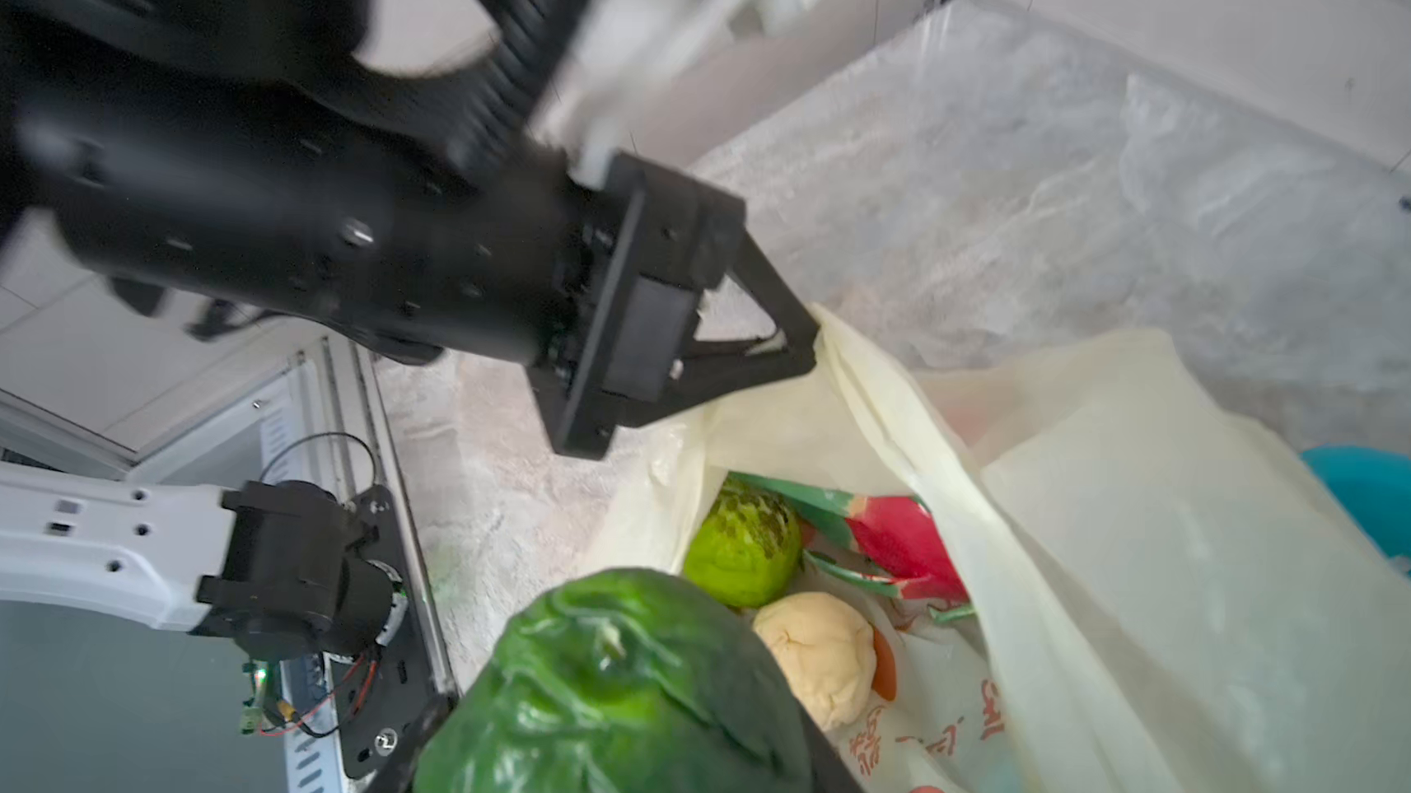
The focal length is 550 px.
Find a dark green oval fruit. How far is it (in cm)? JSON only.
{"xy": [619, 749], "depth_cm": 5.9}
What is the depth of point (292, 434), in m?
0.55
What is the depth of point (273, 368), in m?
0.60
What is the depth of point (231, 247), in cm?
11.5
